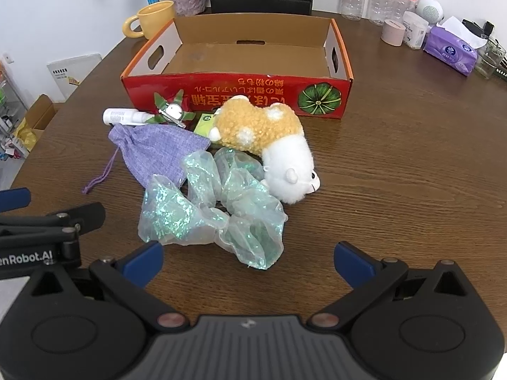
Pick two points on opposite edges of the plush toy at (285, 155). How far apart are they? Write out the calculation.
Real size ≈ 13.8 cm
Opposite edges: (225, 102), (319, 185)
Size in the image = √((319 - 225)² + (185 - 102)²) = 125 px
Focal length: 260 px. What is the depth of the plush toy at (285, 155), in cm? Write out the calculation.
Distance from the camera = focal length · real size / size in the image = 260 · 13.8 / 125 = 28.7 cm
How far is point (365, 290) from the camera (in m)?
0.067
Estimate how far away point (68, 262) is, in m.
0.096
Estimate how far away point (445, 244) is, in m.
0.246
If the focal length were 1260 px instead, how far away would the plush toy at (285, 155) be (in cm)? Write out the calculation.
Distance from the camera = focal length · real size / size in the image = 1260 · 13.8 / 125 = 139.1 cm
